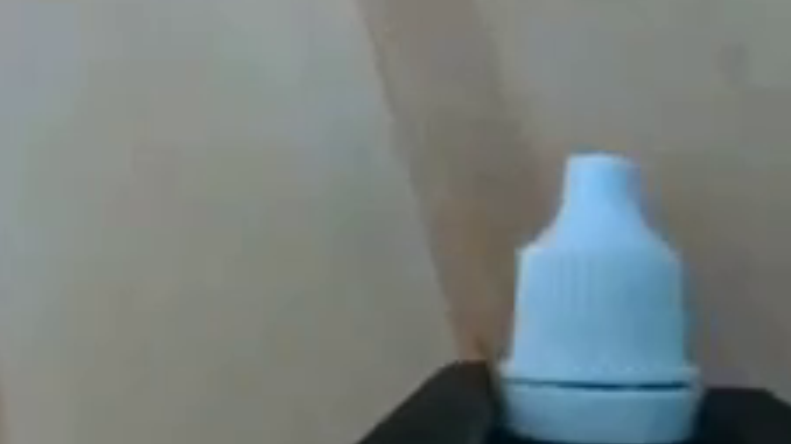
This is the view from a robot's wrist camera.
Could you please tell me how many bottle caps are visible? One bottle cap
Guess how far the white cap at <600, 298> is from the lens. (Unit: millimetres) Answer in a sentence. It's about 98 millimetres away.
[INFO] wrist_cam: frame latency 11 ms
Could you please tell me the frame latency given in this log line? 11 ms
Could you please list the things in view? A pale ribbed cap, dark gripper parts, and a plain beige surface
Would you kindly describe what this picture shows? A pale, ribbed cap with a narrow tip stands upright between dark gripper parts, in front of a blurry beige and brownish background.
